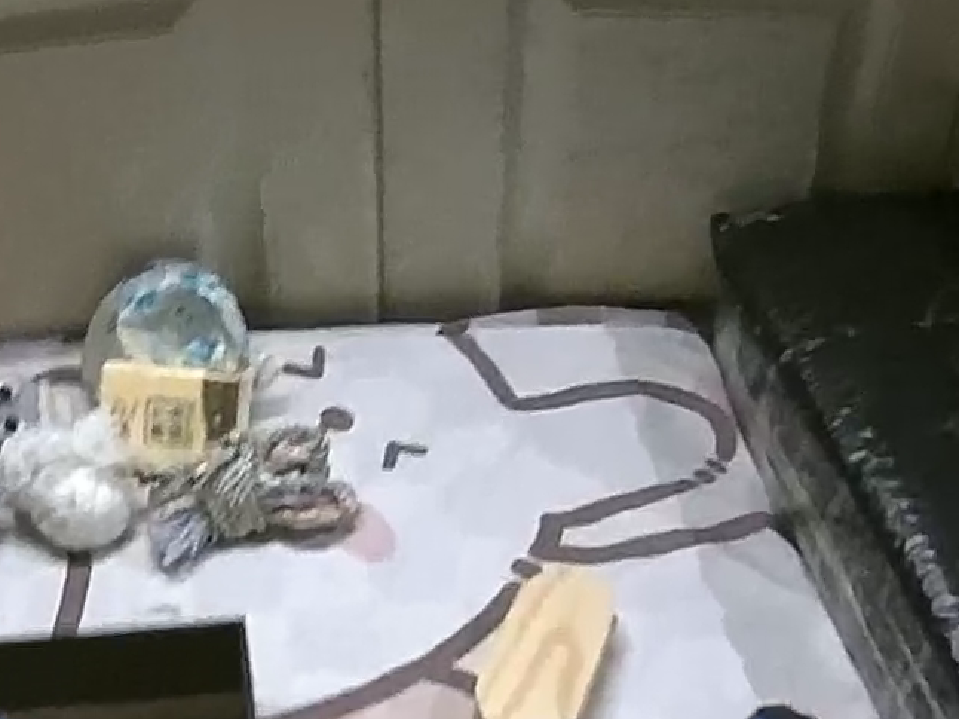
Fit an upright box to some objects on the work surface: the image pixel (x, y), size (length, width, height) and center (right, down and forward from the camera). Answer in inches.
1. gray rope toy: [278, 482], [3.7, 1.6, 1.6], [-4.2, 2.5, 19.6] in
2. wooden block: [167, 418], [2.9, 1.7, 1.8], [-5.9, 1.5, 20.7] in

